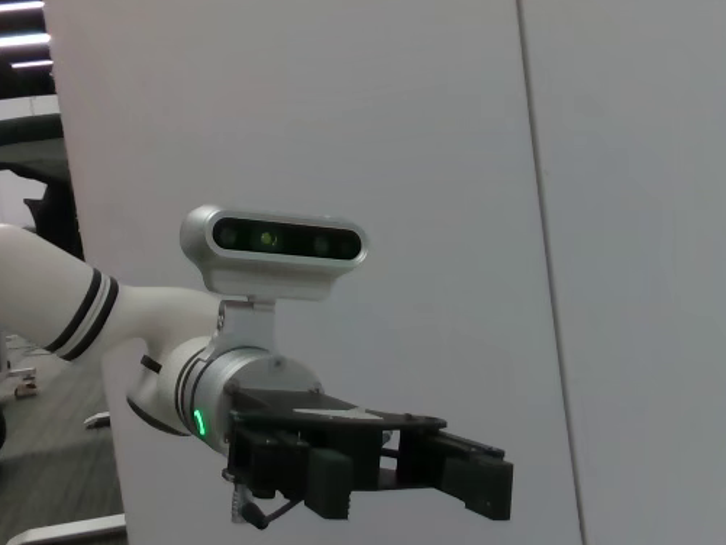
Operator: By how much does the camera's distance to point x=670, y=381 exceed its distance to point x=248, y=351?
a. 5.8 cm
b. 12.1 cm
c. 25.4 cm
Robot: c
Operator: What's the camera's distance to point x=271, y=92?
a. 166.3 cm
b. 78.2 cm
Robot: b
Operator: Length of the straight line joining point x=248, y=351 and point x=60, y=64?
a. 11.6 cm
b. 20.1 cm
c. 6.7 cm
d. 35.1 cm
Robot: d
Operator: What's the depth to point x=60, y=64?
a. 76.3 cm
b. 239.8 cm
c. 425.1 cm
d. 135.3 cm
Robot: a
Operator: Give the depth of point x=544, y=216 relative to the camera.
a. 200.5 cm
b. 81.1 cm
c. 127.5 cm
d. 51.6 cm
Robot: b
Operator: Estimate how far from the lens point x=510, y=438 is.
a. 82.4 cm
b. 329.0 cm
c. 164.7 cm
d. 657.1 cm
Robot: a
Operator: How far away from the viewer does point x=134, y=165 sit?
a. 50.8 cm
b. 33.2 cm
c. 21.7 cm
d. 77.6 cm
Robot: d
